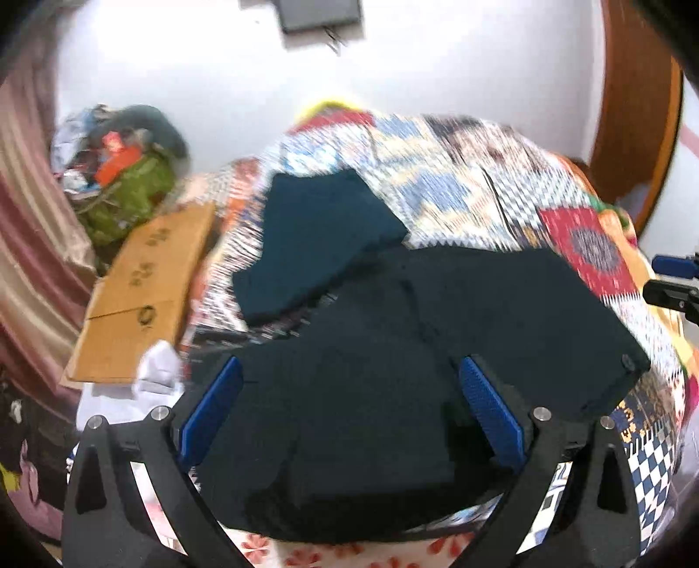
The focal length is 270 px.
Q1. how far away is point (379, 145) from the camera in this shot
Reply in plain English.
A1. Roughly 58.3 cm.

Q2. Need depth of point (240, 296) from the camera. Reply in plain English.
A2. 35.5 cm from the camera.

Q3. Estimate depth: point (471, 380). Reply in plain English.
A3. Somewhere near 9.8 cm.

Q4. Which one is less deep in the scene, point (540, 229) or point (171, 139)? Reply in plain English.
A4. Point (540, 229), I think.

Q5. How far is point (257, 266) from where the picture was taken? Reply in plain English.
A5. Point (257, 266) sits about 38.9 cm away.

